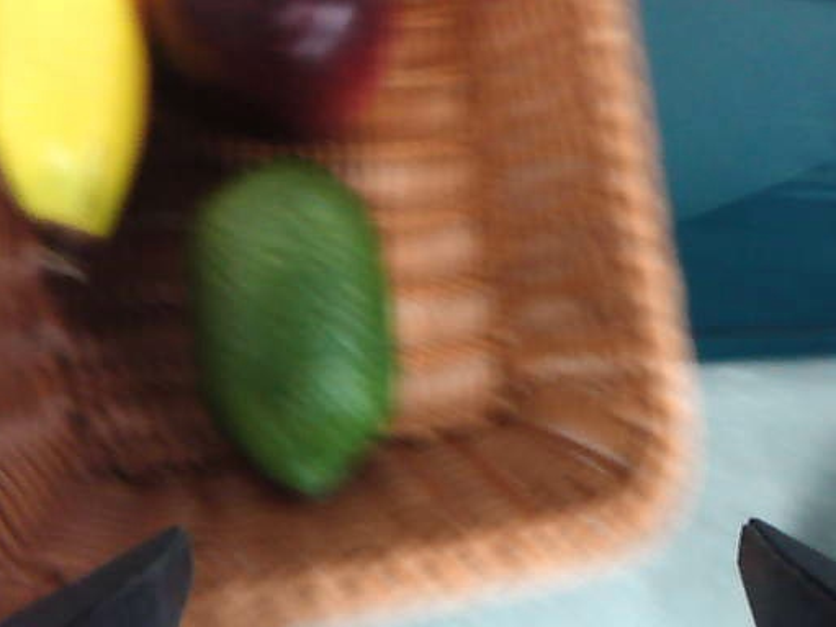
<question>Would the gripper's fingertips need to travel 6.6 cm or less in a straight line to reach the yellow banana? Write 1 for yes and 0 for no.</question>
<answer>0</answer>
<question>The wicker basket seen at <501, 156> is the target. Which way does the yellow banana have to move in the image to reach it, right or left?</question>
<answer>Right.</answer>
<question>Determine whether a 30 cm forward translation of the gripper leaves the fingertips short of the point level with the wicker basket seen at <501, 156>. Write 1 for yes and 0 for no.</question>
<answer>0</answer>
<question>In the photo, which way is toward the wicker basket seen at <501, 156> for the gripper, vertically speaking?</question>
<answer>Up.</answer>
